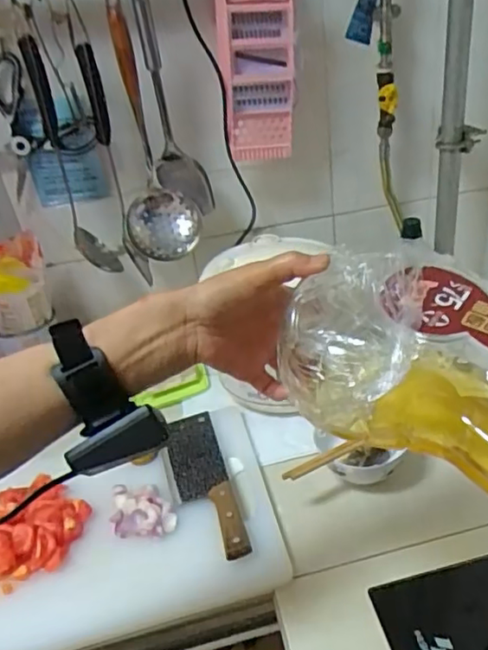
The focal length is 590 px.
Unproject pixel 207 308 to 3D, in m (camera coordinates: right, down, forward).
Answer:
(-0.025, -0.010, 0.435)

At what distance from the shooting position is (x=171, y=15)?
88.3cm

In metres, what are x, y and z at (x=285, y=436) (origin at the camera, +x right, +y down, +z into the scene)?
(0.064, 0.172, 0.890)

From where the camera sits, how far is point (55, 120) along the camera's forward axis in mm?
953

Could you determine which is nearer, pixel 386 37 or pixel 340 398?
pixel 340 398

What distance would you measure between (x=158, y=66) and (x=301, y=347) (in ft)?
2.190

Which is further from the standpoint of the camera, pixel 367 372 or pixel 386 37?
pixel 386 37

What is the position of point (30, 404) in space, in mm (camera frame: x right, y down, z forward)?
(-142, 56, 411)

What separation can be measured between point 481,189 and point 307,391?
2.844 ft

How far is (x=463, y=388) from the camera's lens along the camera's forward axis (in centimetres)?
37.1

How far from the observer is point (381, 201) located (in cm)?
105.3

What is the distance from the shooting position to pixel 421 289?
0.406 metres

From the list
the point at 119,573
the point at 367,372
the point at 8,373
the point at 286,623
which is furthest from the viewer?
the point at 119,573

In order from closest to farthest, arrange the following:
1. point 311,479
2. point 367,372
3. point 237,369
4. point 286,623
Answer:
point 367,372, point 237,369, point 286,623, point 311,479

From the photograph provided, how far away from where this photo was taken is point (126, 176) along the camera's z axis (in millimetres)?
1026

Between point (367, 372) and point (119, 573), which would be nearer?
point (367, 372)

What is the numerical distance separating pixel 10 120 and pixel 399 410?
81.7cm

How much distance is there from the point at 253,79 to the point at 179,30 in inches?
4.68

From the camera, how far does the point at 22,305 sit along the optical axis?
3.053 ft

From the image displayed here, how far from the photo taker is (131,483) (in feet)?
2.670

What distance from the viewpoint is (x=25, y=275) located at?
0.947 meters

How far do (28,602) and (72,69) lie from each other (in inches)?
28.01

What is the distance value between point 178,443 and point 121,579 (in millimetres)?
224
